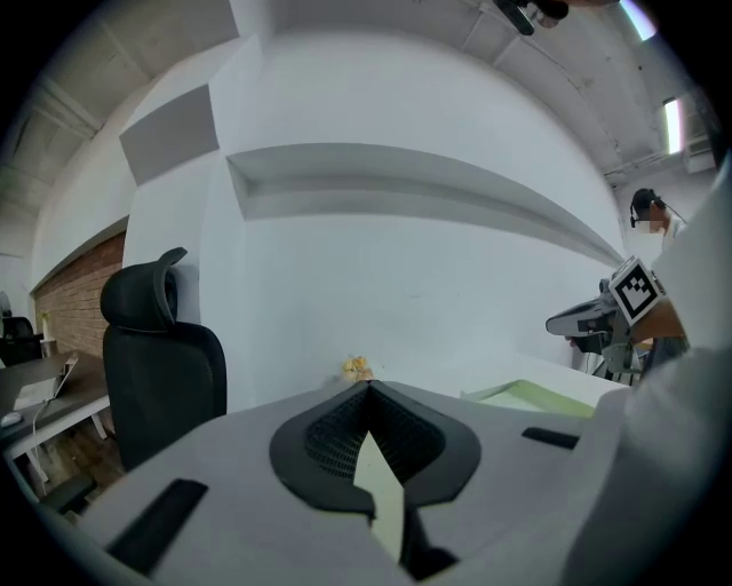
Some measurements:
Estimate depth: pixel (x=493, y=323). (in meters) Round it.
About 0.65 meters.
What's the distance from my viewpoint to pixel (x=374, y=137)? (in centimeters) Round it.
About 39 centimeters.
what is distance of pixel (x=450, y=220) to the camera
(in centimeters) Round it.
About 61 centimeters.
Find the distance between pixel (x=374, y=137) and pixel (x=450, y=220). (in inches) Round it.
About 16 inches.
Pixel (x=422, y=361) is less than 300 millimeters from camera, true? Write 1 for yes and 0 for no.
0
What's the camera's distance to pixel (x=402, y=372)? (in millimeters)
About 578 millimeters.
